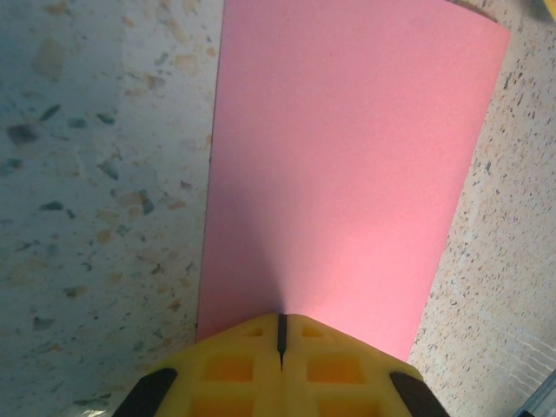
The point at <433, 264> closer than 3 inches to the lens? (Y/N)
N

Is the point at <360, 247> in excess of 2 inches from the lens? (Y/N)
Y

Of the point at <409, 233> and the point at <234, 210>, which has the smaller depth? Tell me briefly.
The point at <234, 210>, by the look of it.

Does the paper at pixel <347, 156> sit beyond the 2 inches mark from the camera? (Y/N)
Y

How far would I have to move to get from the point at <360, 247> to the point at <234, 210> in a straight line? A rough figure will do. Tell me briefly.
About 2 inches apart.

